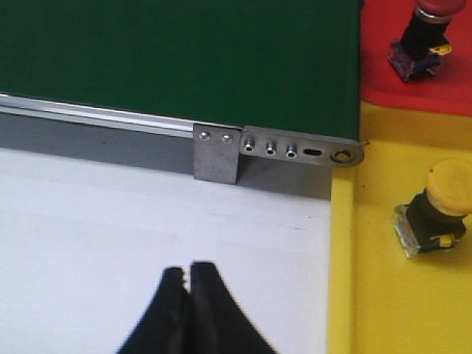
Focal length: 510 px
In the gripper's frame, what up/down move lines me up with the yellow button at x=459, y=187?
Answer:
0.048 meters down
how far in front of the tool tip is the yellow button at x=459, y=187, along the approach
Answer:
Approx. 0.183 meters
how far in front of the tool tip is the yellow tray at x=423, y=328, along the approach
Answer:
Approx. 0.178 meters
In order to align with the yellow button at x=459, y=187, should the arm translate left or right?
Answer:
Right
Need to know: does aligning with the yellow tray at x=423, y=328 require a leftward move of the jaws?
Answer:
Nope
